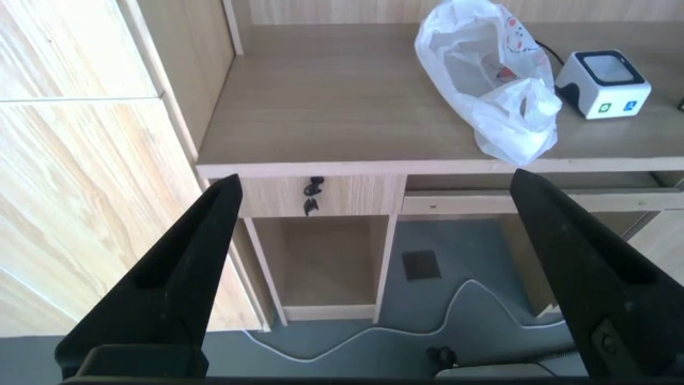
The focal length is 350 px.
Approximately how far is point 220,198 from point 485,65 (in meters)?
0.596

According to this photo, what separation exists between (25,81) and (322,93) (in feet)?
1.214

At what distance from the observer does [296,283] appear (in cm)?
92.2

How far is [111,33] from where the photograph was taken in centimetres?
34.5

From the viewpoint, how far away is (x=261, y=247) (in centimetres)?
67.1

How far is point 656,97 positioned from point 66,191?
0.938 m

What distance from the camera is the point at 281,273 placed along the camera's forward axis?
0.875 meters

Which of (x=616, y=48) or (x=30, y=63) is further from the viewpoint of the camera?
(x=616, y=48)

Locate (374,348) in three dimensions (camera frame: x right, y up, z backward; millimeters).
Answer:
(88, -399, -937)

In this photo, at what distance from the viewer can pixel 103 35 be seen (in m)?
0.346

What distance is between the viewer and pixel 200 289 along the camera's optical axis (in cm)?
9.7

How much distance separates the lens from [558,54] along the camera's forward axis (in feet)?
2.264

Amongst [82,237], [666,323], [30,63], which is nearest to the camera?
[666,323]

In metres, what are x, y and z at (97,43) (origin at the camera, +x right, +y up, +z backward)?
(-0.242, 0.153, -0.351)

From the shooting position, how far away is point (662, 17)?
0.779 meters

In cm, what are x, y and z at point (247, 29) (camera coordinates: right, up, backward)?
(-18.0, 32.2, -68.0)

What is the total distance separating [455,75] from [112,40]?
0.486m

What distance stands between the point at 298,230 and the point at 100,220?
534mm

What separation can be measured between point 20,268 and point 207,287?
770mm

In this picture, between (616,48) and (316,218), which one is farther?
(316,218)

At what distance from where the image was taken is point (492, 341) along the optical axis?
0.957 metres

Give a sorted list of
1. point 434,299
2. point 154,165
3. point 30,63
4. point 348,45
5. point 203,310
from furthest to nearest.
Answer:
point 434,299 > point 348,45 > point 154,165 > point 30,63 > point 203,310

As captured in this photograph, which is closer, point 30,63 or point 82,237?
point 30,63
